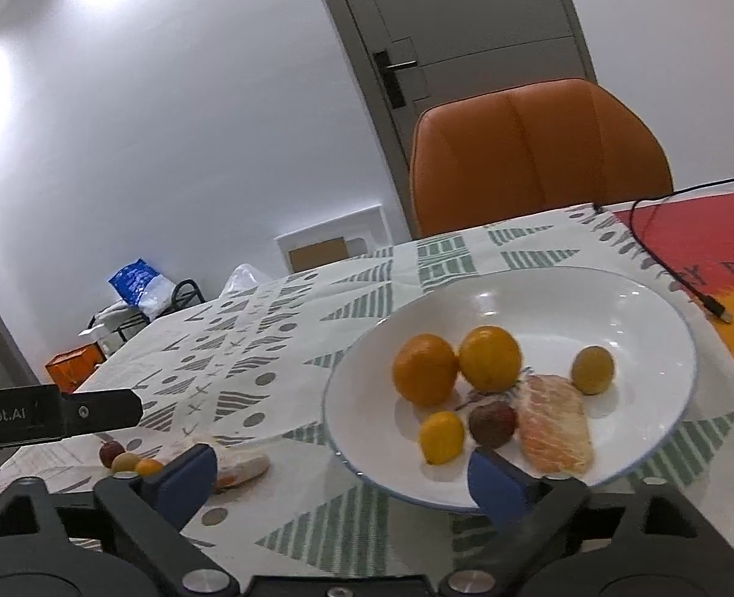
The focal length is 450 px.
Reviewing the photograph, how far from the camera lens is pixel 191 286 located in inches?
78.60

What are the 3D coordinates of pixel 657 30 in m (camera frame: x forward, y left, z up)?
(0.864, -0.783, 0.738)

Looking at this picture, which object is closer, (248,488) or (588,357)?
(588,357)

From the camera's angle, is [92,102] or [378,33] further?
[92,102]

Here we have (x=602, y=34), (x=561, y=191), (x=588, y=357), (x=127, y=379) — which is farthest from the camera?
(x=602, y=34)

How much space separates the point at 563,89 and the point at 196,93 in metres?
1.49

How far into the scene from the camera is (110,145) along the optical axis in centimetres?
178.6

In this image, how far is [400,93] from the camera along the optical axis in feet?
5.20

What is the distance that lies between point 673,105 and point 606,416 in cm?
122.2

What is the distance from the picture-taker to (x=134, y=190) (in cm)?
187.3

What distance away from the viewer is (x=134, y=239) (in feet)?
6.49

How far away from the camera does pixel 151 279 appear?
1.97 meters

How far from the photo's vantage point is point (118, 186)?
73.74 inches

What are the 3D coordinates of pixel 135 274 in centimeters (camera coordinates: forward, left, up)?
(191.5, 107.0, 12.9)

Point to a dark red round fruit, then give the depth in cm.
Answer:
[492,425], 21.2 cm

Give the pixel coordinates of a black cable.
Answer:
(691, 288)

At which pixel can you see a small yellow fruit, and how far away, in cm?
[443,437], 21.3 cm

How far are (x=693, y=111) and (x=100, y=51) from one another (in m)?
2.26

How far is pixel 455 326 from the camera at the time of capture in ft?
1.02

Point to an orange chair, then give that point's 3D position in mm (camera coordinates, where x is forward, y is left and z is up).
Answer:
(539, 149), at (754, -316, 276)

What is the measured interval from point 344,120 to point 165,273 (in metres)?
1.11

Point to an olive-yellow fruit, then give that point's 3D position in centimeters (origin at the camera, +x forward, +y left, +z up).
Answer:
(592,370), at (21.9, -12.1, -3.6)
